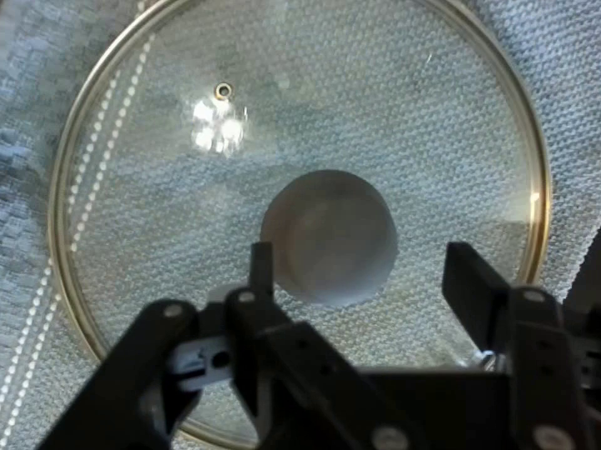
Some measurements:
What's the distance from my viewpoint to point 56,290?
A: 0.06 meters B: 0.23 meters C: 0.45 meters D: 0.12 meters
B
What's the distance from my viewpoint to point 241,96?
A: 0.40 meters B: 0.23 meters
B
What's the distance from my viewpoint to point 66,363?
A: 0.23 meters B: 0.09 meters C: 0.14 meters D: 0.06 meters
A
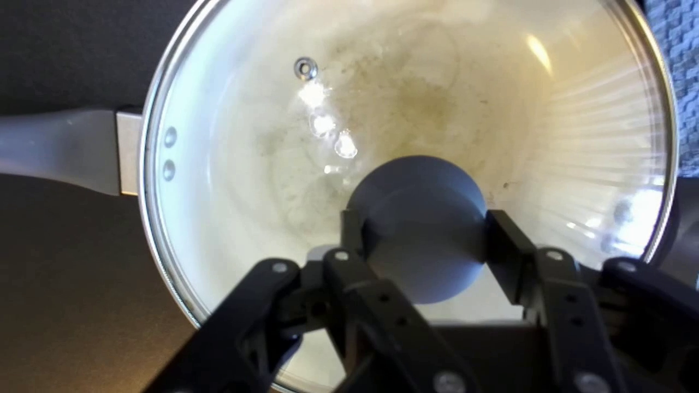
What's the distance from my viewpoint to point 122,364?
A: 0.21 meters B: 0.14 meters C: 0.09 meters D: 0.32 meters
D
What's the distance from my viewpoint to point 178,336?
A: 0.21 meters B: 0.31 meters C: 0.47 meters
B
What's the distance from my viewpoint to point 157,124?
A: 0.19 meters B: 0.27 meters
A
